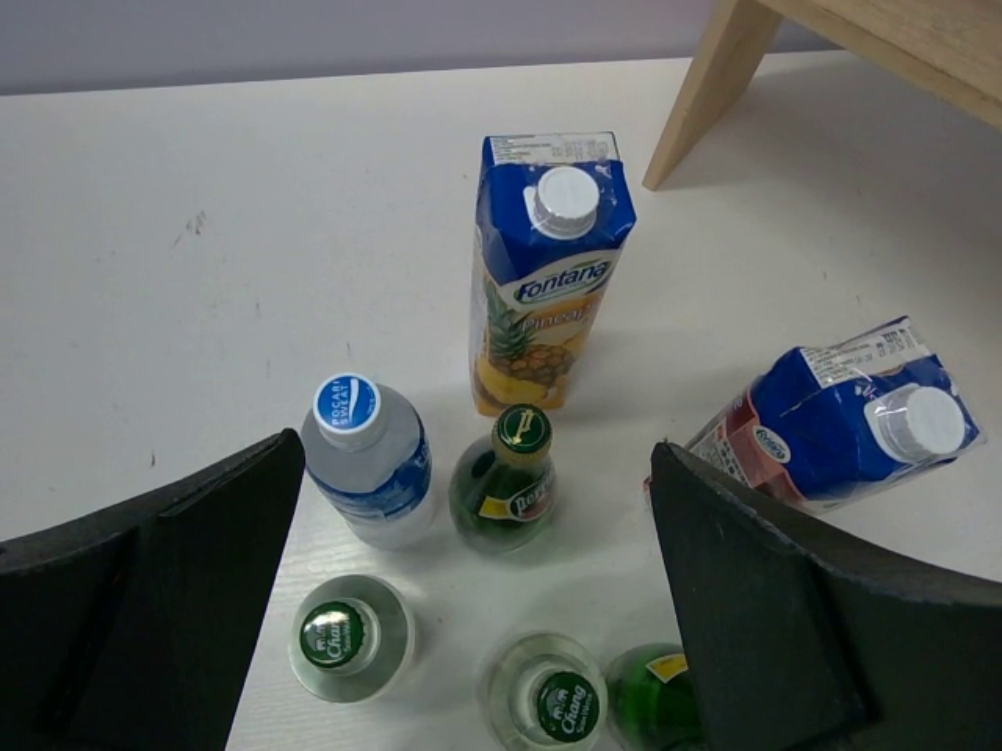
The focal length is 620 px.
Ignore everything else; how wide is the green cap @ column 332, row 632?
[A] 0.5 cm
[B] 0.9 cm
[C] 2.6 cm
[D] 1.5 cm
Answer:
[C]
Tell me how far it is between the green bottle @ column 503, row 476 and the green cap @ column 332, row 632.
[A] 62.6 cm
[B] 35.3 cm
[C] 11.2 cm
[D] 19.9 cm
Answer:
[C]
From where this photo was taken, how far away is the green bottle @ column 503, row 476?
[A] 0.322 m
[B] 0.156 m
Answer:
[A]
